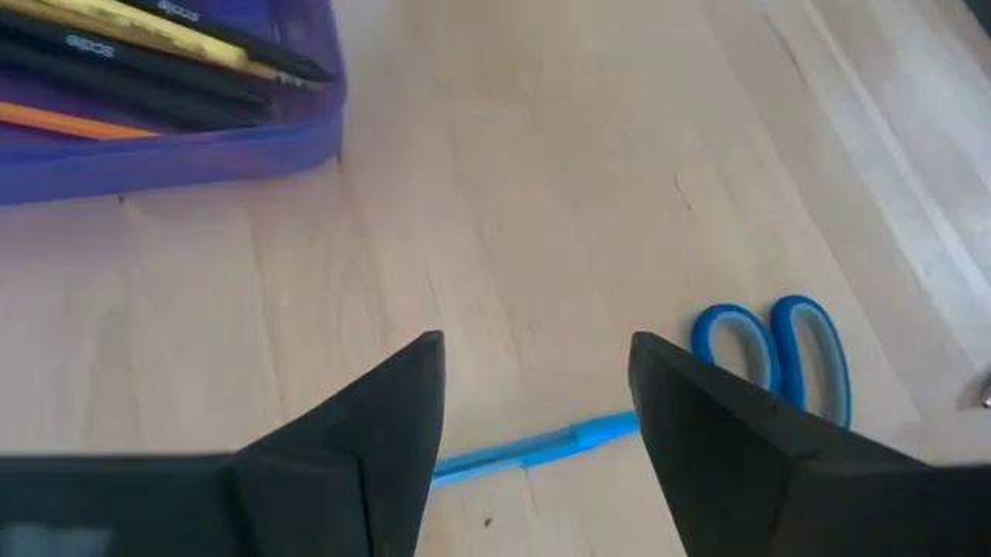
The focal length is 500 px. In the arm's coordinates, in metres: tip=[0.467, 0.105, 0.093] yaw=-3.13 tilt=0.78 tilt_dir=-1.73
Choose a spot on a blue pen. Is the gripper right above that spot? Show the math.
Blue pen: pixel (527, 449)
Where the gripper would land: (478, 422)
Offset right in the picture ≈ 0.020 m
Offset up in the picture ≈ -0.010 m
Picture right, in the arm's axes = (cos(yaw), sin(yaw)) = (cos(-3.13), sin(-3.13)) = (-1.000, -0.012)
Picture up, in the arm's axes = (-sin(yaw), cos(yaw)) = (0.012, -1.000)
Move = offset right · picture right + offset up · picture up = 0.020 · (-1.000, -0.012) + (-0.010) · (0.012, -1.000) = (-0.020, 0.010) m
Goal = tip + move = (0.467, 0.105) + (-0.020, 0.010) = (0.447, 0.115) m
Distance to move = √((-0.020)² + 0.010²) = 0.022 m
Lined up (within 0.02 m)? 0.022 ≥ 0.02, so no
